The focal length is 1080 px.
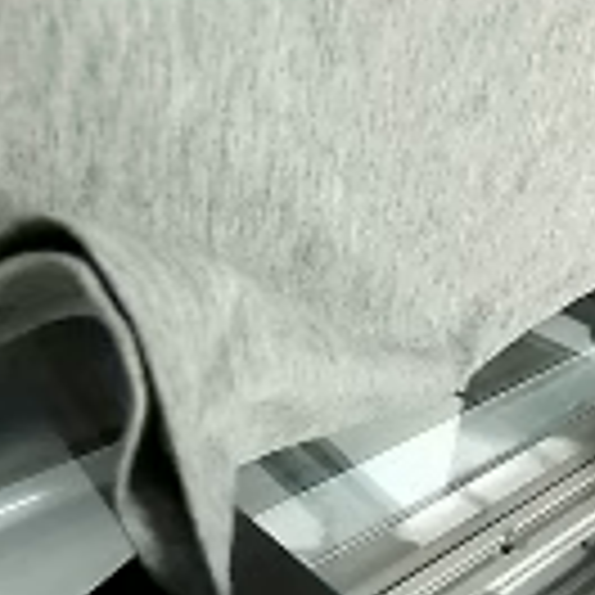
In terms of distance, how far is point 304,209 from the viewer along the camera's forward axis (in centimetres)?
19.1

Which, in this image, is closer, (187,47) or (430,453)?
(187,47)

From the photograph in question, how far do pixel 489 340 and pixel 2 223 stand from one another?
167 mm

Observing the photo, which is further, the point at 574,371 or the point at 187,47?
the point at 574,371

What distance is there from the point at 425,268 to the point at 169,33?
0.346 feet

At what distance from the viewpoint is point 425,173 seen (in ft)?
0.71

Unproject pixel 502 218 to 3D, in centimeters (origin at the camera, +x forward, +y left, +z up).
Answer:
(25.3, -4.6, 1.8)

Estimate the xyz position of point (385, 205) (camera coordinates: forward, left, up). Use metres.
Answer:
(0.211, -0.017, 0.018)

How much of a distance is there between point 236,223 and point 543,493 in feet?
0.98

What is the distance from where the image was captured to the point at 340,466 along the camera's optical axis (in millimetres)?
280

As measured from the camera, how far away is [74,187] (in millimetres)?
147

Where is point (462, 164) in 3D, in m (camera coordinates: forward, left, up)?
(0.225, -0.033, 0.027)

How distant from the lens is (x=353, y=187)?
20.0cm

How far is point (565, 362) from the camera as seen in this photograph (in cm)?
35.6

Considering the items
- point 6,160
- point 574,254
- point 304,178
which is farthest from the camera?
point 574,254

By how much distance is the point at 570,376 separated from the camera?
367 mm

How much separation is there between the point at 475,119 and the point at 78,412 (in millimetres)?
97

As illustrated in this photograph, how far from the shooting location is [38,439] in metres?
0.18

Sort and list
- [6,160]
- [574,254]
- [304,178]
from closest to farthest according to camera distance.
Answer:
[6,160]
[304,178]
[574,254]

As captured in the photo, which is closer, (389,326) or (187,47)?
(187,47)

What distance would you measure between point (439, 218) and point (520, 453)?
168mm

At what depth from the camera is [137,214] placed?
0.522 ft
